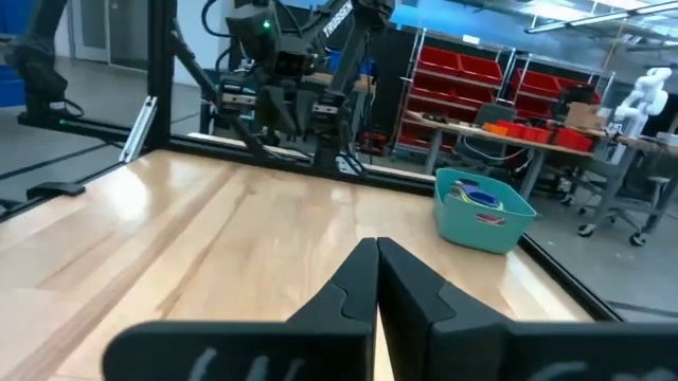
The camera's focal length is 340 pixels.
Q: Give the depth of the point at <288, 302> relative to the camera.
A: Maybe 0.348 metres.
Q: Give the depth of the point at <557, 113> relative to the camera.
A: Maybe 3.730 metres.
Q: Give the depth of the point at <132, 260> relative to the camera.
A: Maybe 0.359 metres.
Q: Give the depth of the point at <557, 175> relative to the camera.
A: Maybe 3.684 metres.
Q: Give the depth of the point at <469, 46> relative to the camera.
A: Maybe 4.021 metres.
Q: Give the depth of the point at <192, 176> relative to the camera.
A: Maybe 0.604 metres.
